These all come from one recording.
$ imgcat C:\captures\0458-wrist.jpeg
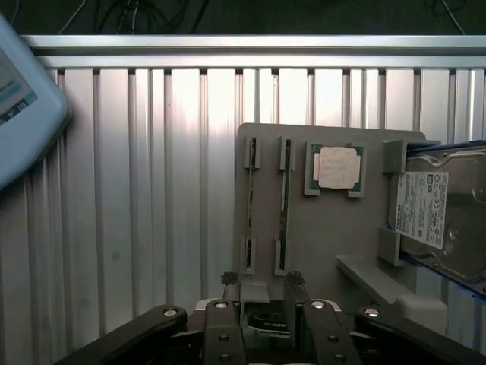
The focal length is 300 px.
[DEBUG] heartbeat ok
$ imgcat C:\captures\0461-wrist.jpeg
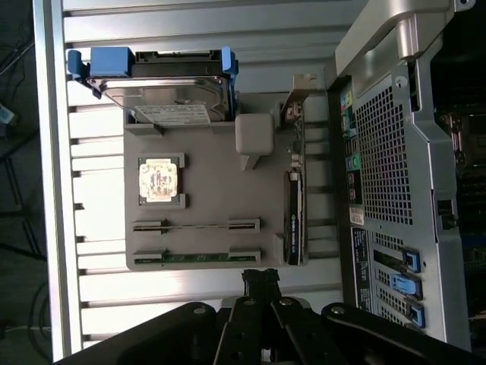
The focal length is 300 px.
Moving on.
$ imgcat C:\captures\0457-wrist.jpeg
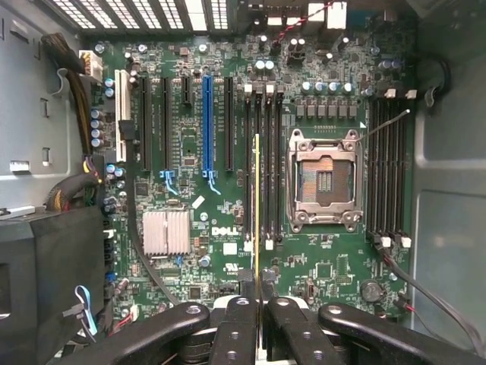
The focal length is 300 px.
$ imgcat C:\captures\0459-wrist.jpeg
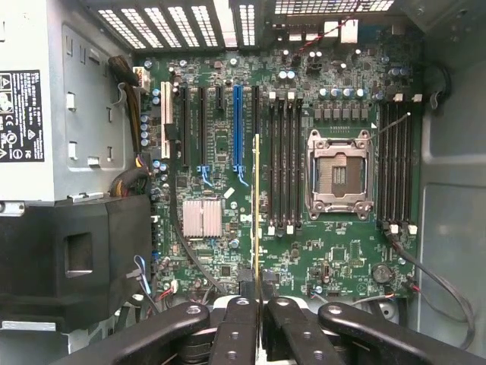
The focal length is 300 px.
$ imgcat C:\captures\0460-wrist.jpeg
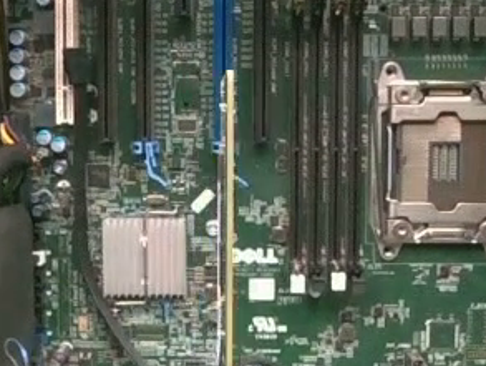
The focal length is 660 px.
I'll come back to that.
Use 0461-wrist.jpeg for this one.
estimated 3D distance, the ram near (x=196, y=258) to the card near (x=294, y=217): 0.127 metres
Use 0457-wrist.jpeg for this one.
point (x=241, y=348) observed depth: 0.078 metres
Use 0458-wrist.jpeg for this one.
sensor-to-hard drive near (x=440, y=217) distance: 0.237 metres
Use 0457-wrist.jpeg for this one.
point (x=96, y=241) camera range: 0.262 metres
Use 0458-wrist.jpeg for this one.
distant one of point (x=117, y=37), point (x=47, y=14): Point (x=47, y=14)
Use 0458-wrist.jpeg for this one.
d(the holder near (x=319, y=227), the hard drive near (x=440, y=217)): 0.120 metres
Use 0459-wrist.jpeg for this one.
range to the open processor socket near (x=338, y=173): 0.341 metres
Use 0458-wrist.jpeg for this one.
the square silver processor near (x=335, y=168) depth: 0.314 metres
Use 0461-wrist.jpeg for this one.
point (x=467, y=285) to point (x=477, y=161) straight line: 0.145 metres
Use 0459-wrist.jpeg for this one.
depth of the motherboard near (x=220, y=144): 0.350 metres
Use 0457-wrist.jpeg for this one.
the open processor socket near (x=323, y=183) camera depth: 0.299 metres
